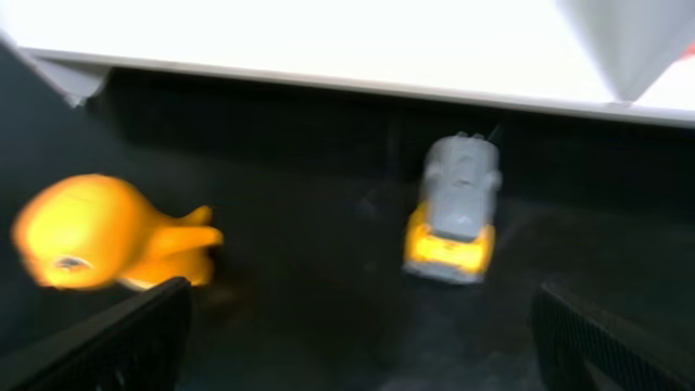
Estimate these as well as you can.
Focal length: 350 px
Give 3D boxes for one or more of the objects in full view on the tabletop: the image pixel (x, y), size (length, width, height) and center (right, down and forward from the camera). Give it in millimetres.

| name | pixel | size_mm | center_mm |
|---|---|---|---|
| yellow gray toy car | [451, 232] | [99, 61, 73] | [82, 15, 283] |

